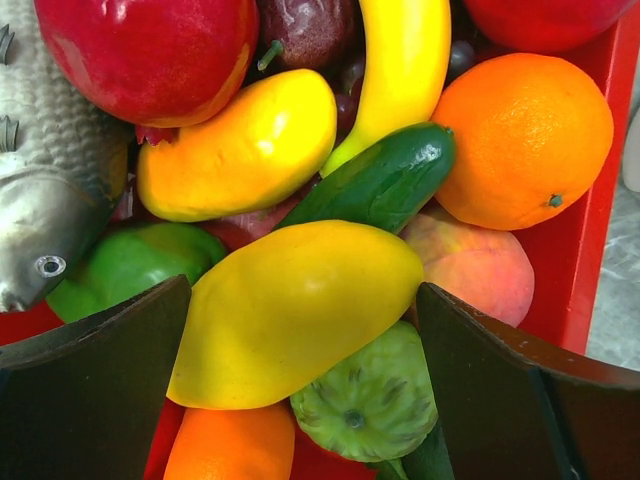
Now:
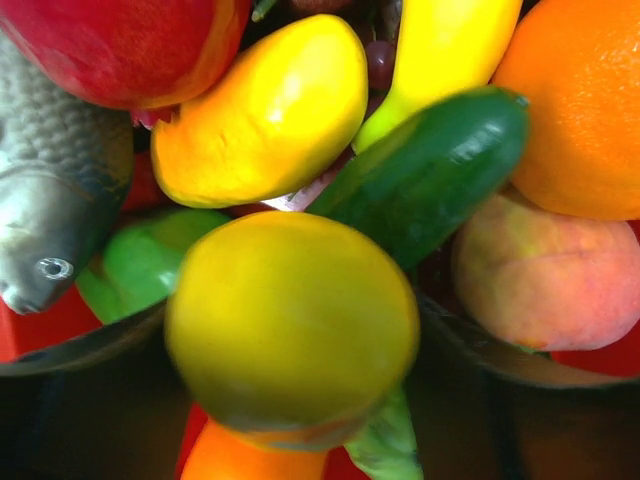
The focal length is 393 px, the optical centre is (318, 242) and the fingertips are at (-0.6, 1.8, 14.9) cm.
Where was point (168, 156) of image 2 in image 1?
[162, 172]
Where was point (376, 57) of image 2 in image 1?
[339, 106]
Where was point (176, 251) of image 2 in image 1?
[167, 252]
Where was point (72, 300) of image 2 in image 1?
[40, 308]
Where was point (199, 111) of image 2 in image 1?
[198, 135]
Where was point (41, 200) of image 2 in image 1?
[51, 201]
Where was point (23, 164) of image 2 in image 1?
[38, 168]
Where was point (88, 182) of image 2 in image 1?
[92, 189]
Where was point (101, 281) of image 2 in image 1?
[79, 287]
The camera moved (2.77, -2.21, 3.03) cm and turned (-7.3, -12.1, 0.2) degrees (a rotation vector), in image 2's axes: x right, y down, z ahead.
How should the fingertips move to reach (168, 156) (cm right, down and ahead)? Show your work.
Same point in image 1: (162, 172)
Lens distortion: small
With the camera's turn undone = (162, 172) rotated by (7.3, 12.1, -0.2) degrees = (248, 125)
Shift in x = 248 - 168 = 80 px
Pixels from centre = 248 - 318 = -70 px
Depth = (focal length · move right - pixels from centre · move ahead) / shift = (393 · 2.77 - (-70) · 3.03) / 80 = (1088.61 - (-212.1)) / 80 = 1300.71 / 80 = 16.3 cm
Right of the camera = (x - centre x) · depth / focal length = (168 - 318) · 16.3 / 393 = -6.2 cm
Down from the camera = (y - centre y) · depth / focal length = (156 - 242) · 16.3 / 393 = -3.6 cm
Offset = (right, down, depth) - fingertips = (-6.2, -3.6, 16.3) - (-0.6, 1.8, 14.9) = (-5.6, -5.4, 1.4) cm
Is that point where the fingertips would close? no
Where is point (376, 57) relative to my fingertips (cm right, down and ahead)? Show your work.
Same point in image 1: (339, 106)
Lens distortion: small
With the camera's turn undone = (339, 106) rotated by (7.3, 12.1, -0.2) degrees = (428, 40)
Shift in x = 428 - 376 = 52 px
Pixels from centre = 428 - 318 = 110 px
Depth = (focal length · move right - pixels from centre · move ahead) / shift = (393 · 2.77 - 110 · 3.03) / 52 = (1088.61 - 333.3) / 52 = 755.31 / 52 = 14.5 cm
Right of the camera = (x - centre x) · depth / focal length = (376 - 318) · 14.5 / 393 = 2.1 cm
Down from the camera = (y - centre y) · depth / focal length = (57 - 242) · 14.5 / 393 = -6.8 cm
Offset = (right, down, depth) - fingertips = (2.1, -6.8, 14.5) - (-0.6, 1.8, 14.9) = (2.7, -8.6, -0.4) cm
Is that point where the fingertips would close? no
